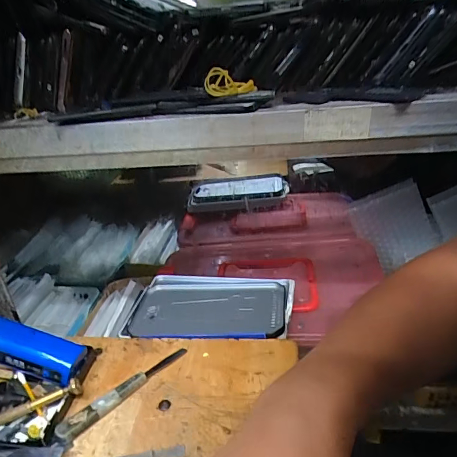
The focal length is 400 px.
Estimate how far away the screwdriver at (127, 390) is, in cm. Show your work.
Opposite edges: (61, 442), (182, 348)
Actual size across the line of sight ≈ 14.0 cm
Apparent size = sqrt((182 - 61)^2 + (442 - 348)^2) = 153 px
Depth = focal length * actual size / apparent size = 400 * 14.0 / 153 = 36.6 cm
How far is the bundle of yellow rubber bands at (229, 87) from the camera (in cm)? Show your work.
Opposite edges: (208, 72), (256, 91)
Actual size across the line of sight ≈ 4.1 cm
Apparent size = sqrt((256 - 208)^2 + (91 - 72)^2) = 52 px
Depth = focal length * actual size / apparent size = 400 * 4.1 / 52 = 31.5 cm
